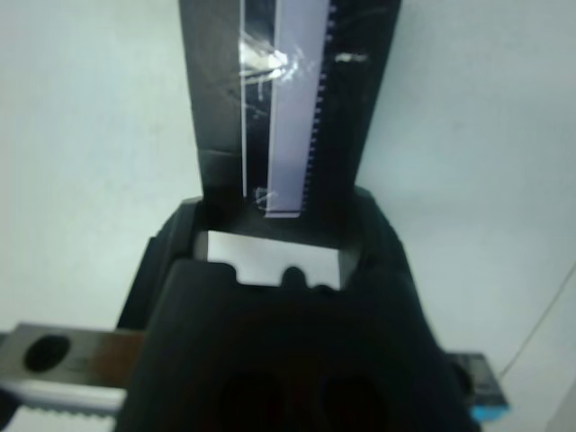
[request] Depth estimate for pixel (x=451, y=286), please. Report lengths in inches.
[reply] I'd say 6.3 inches.
[request] I'd like the distance from the camera to pixel (x=119, y=119). Report lengths in inches.
[reply] The depth is 5.3 inches.
[request] For the log: distance between pixel (x=481, y=124) and pixel (x=451, y=286), in inches?
[reply] Roughly 3.7 inches in a straight line.
[request] If you measured straight from pixel (x=218, y=211) to pixel (x=119, y=119) with a ruler, what would you get, in inches?
[reply] ~3.2 inches
[request] distance camera pixel (x=565, y=323)
Report lengths in inches.
[reply] I'd say 6.9 inches.
[request] If I'm looking through this camera, how far away is pixel (x=180, y=72), in inches?
[reply] It's about 5.1 inches away.
